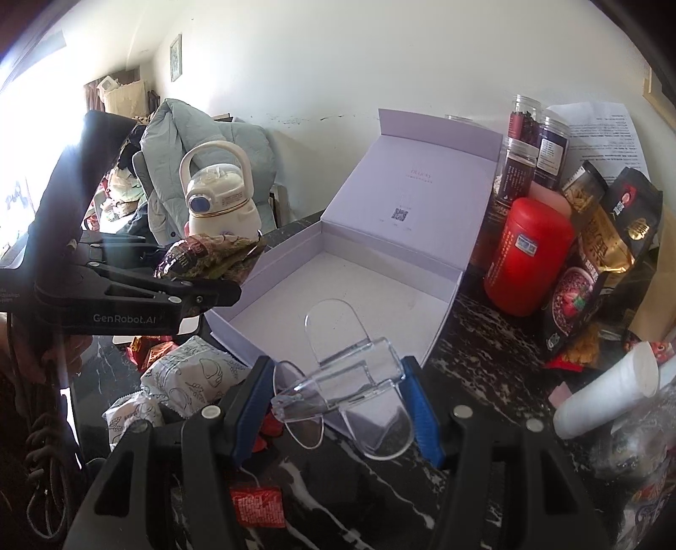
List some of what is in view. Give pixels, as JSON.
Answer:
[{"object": "clear plastic stand", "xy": [350, 380]}]

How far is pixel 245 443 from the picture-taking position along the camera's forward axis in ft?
0.241

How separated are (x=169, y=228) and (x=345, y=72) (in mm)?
727

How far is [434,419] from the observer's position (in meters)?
0.076

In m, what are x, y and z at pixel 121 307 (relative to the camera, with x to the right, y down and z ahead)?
(-0.097, 0.006, 0.089)

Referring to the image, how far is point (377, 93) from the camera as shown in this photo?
0.500m

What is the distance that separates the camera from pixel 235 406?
82 mm

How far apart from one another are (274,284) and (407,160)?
0.973 ft

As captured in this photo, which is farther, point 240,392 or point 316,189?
point 316,189

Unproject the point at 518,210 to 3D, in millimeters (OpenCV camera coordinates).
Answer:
(234, -106, 261)

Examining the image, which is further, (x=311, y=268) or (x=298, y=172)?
(x=298, y=172)

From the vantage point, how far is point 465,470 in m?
0.052

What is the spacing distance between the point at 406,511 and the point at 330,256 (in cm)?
35.9

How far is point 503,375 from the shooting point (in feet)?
0.820

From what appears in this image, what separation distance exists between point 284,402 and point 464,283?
0.351 m

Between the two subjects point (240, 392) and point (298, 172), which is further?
point (298, 172)

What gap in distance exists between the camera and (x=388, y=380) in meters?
0.111

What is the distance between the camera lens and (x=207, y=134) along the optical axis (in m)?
0.684
